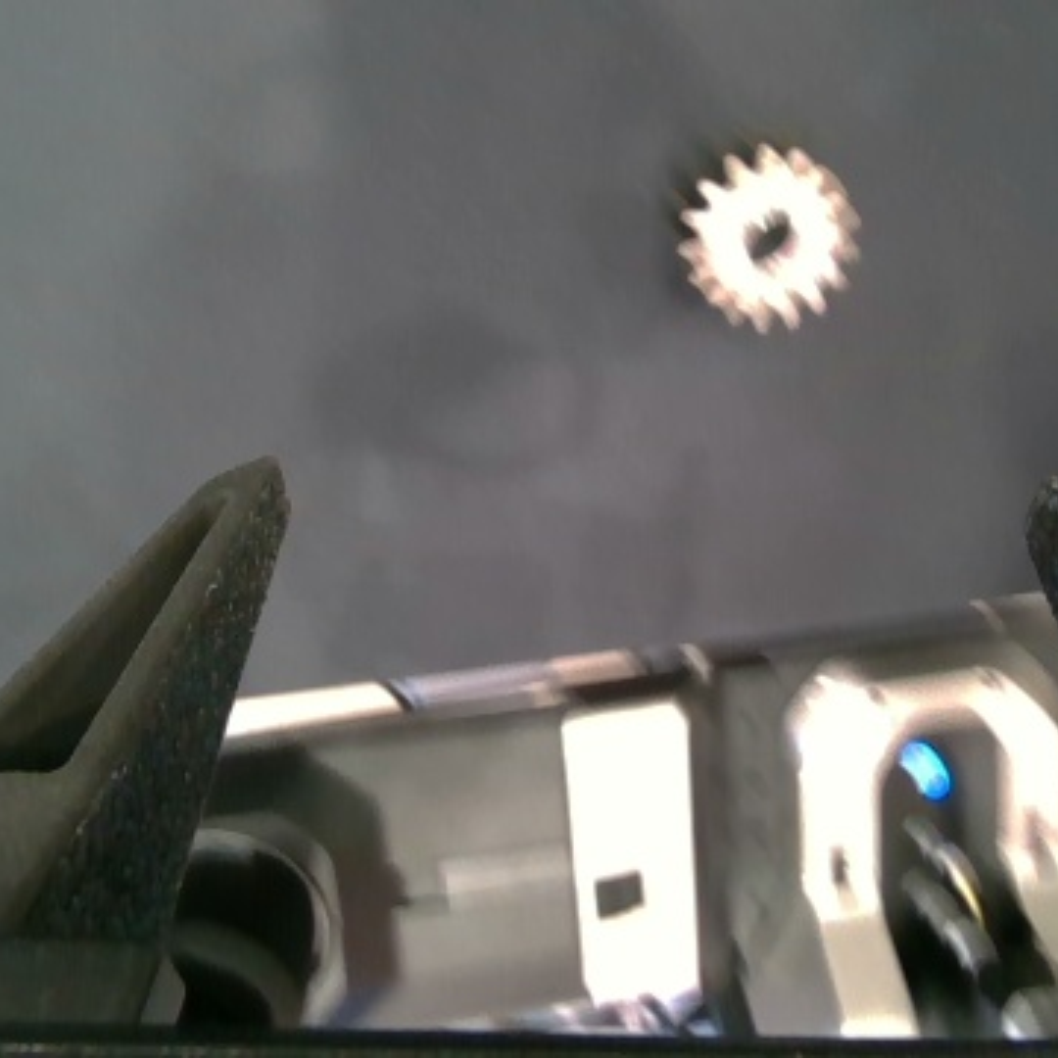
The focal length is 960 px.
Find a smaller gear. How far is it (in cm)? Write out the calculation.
Position in the image: (771, 224)
Edges: (708, 299), (830, 177)
Apparent size = √((830 − 708)² + (299 − 177)²) = 173 px
Real size ≈ 4.1 cm
Distance from the camera = focal length × real size / apparent size = 960 × 4.1 / 173 = 22.8 cm
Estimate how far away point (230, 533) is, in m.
0.106
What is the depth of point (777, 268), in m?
0.240
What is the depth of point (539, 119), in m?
0.232
